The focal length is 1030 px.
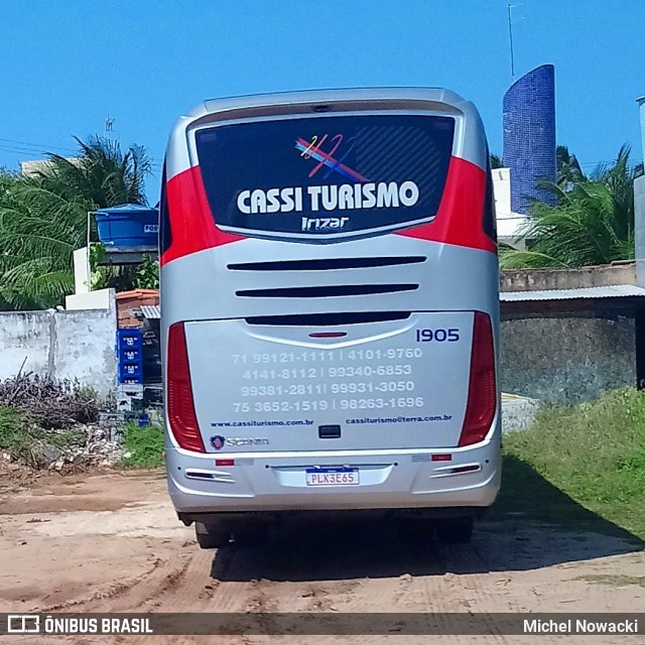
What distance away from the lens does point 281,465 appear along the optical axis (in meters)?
7.60

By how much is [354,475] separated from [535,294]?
1057 cm

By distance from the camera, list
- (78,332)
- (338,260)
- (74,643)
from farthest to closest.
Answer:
(78,332) → (338,260) → (74,643)

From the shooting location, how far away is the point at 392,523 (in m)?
10.0

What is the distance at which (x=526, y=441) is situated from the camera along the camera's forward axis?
14.7m

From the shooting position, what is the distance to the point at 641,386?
56.3ft

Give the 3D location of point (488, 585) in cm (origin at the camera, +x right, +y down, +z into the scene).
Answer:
(123, 195, 764)

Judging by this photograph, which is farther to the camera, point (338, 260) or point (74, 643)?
point (338, 260)

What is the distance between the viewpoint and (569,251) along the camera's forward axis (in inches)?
964

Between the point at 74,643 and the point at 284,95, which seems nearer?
the point at 74,643

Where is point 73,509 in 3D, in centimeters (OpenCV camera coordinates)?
(-293, 220, 1212)

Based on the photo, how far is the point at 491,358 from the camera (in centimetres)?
766

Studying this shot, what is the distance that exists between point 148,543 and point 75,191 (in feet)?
72.2

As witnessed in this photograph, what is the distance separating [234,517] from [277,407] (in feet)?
3.36

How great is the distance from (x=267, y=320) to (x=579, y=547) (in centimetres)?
359

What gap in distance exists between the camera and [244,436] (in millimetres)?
7613

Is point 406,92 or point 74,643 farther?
point 406,92

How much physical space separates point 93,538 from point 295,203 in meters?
4.33

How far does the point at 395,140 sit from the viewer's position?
775 cm

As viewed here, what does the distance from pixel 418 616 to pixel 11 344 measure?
12.0 metres

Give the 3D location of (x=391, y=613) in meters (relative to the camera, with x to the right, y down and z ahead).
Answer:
(0.46, 1.95, 6.92)

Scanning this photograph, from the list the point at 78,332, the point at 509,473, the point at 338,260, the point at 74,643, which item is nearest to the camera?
the point at 74,643

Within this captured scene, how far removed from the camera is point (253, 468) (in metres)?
7.60
